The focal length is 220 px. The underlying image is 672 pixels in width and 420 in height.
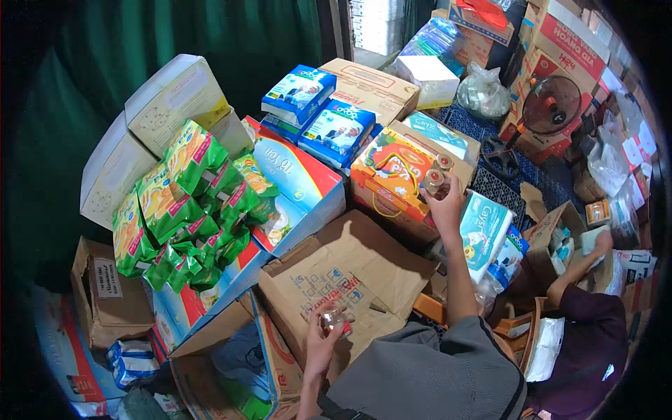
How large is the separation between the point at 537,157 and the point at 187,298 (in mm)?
2396

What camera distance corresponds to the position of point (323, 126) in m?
0.649

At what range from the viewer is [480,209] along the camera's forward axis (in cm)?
65.0

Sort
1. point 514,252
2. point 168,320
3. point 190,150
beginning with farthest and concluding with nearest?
1. point 514,252
2. point 168,320
3. point 190,150

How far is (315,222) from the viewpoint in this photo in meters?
0.628

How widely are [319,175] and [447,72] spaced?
0.848 m

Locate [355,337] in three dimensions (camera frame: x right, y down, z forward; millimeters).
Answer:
(43, 334, 485)

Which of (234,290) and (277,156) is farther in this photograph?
(277,156)

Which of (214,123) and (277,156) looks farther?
(277,156)

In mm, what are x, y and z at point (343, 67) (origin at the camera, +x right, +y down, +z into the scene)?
(24, -704, 908)

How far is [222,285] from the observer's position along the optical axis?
499 millimetres

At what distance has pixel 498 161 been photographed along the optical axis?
1226mm

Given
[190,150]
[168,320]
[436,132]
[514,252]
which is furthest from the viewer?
[436,132]

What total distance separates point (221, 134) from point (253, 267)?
1.242 feet

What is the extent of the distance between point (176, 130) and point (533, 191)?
1997mm

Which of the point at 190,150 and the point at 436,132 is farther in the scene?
the point at 436,132

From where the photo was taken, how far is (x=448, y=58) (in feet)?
4.010

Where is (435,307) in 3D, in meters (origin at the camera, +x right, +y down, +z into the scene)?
(0.261, 0.268, 0.492)

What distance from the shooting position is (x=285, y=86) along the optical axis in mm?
624

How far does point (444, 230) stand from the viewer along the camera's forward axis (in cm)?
45.7

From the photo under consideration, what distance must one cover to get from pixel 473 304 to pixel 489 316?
80.4 centimetres

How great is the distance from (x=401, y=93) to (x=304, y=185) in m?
0.582

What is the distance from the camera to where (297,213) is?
564 millimetres
